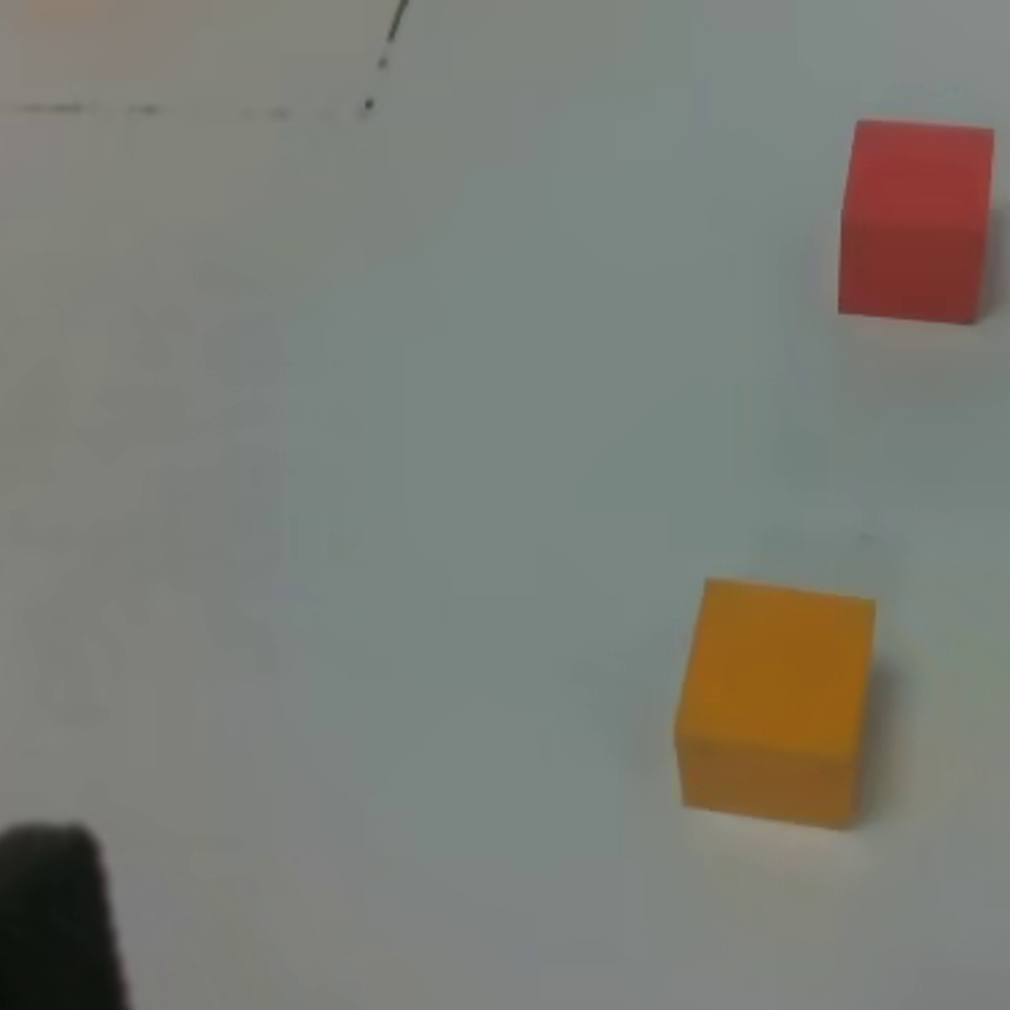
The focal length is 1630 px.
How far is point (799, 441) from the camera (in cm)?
44.8
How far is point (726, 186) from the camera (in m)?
0.51
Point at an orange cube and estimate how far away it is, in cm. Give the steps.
Location: (777, 699)
Edge pixels: (759, 816), (791, 590)
Size in the image = √((791 - 759)² + (816 - 590)²) = 228 px
Real size ≈ 5.2 cm
Distance = focal length × real size / size in the image = 1630 × 5.2 / 228 = 37.2 cm
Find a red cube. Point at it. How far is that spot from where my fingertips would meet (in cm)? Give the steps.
Where the fingertips would meet: pixel (748, 877), depth ≈ 12.0 cm
Red cube: pixel (917, 224), depth ≈ 44.6 cm
Ahead = object depth - fingertip depth = 44.6 - 12.0 = 32.6 cm
Right of the fingertips ≈ 5.3 cm
Down from the fingertips ≈ -9.7 cm
Total distance = √(ahead² + right² + down²) = √(32.6² + 5.3² + (-9.7)²) = 34.4 cm
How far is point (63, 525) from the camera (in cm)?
42.5
